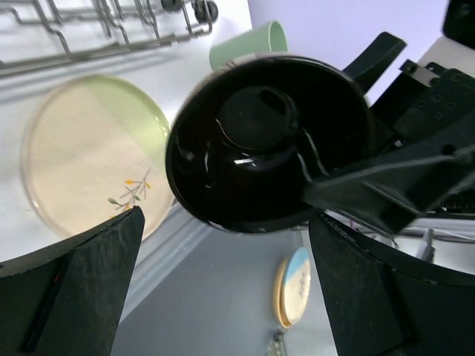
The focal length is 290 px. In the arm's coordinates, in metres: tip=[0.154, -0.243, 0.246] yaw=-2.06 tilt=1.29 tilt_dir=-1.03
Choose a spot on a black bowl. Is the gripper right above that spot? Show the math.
Black bowl: pixel (246, 135)
Spot straight below the gripper: (8, 206)
Offset right in the picture ≈ 0.033 m
Offset up in the picture ≈ 0.049 m
Picture right, in the arm's axes = (cos(yaw), sin(yaw)) = (cos(-2.06), sin(-2.06)) = (-0.470, -0.883)
Picture up, in the arm's axes = (-sin(yaw), cos(yaw)) = (0.883, -0.470)
Move = offset right × picture right + offset up × picture up = 0.033 × (-0.470, -0.883) + 0.049 × (0.883, -0.470) = (0.028, -0.052) m
New position = tip + move = (0.154, -0.243) + (0.028, -0.052) = (0.182, -0.295) m
Distance to move = √(0.028² + (-0.052)²) = 0.059 m
Lined up (within 0.02 m)? 0.059 ≥ 0.02, so no
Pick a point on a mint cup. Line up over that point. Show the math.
Mint cup: pixel (264, 38)
Spot straight below the gripper: (8, 206)
Offset right in the picture ≈ 0.283 m
Offset up in the picture ≈ 0.274 m
Picture right, in the arm's axes = (cos(yaw), sin(yaw)) = (cos(-2.06), sin(-2.06)) = (-0.470, -0.883)
Picture up, in the arm's axes = (-sin(yaw), cos(yaw)) = (0.883, -0.470)
Move = offset right × picture right + offset up × picture up = 0.283 × (-0.470, -0.883) + 0.274 × (0.883, -0.470) = (0.109, -0.379) m
New position = tip + move = (0.154, -0.243) + (0.109, -0.379) = (0.263, -0.622) m
Distance to move = √(0.109² + (-0.379)²) = 0.394 m
Lined up already (within 0.02 m)? 0.394 ≥ 0.02, so no
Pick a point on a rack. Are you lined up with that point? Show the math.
Rack: pixel (43, 16)
Spot straight below the gripper: (8, 206)
Offset right in the picture ≈ 0.013 m
Offset up in the picture ≈ 0.191 m
Picture right, in the arm's axes = (cos(yaw), sin(yaw)) = (cos(-2.06), sin(-2.06)) = (-0.470, -0.883)
Picture up, in the arm's axes = (-sin(yaw), cos(yaw)) = (0.883, -0.470)
Move = offset right × picture right + offset up × picture up = 0.013 × (-0.470, -0.883) + 0.191 × (0.883, -0.470) = (0.163, -0.101) m
New position = tip + move = (0.154, -0.243) + (0.163, -0.101) = (0.317, -0.344) m
Distance to move = √(0.163² + (-0.101)²) = 0.192 m
Lined up (within 0.02 m)? 0.192 ≥ 0.02, so no
